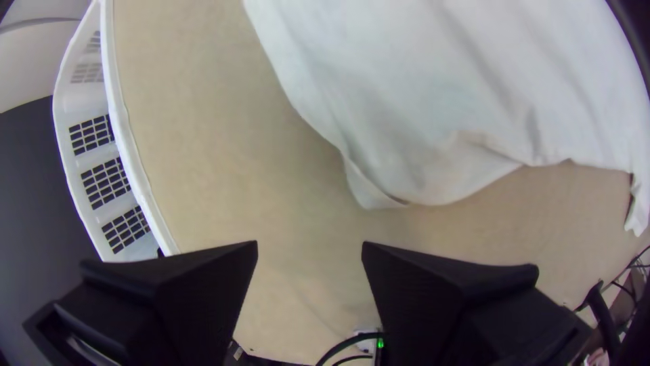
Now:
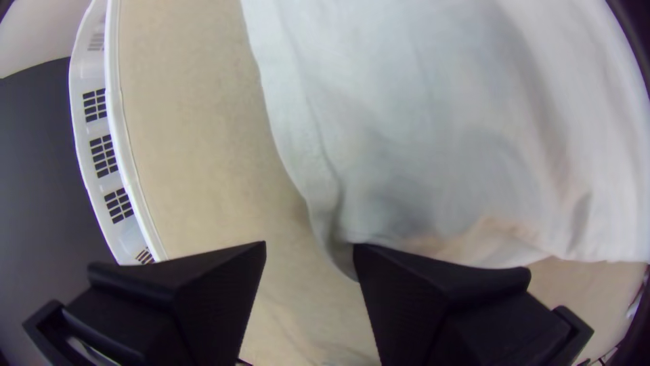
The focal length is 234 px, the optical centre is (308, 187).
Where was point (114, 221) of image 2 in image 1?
[114, 251]
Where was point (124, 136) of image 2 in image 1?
[133, 149]
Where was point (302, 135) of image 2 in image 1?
[314, 110]
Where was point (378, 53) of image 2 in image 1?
[361, 44]
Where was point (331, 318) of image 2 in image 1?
[357, 271]
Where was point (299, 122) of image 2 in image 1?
[310, 100]
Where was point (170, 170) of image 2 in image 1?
[189, 168]
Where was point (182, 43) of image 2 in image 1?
[195, 54]
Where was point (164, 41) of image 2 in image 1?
[174, 54]
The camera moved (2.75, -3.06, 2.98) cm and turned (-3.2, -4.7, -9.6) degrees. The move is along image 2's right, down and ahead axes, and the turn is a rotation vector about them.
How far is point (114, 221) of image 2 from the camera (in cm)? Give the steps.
Match in image 1: (114, 251)
Lens distortion: too large to triangulate
Depth: about 44.5 cm
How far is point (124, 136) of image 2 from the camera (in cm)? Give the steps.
Match in image 1: (133, 149)
Lens distortion: too large to triangulate
Depth: about 18.7 cm
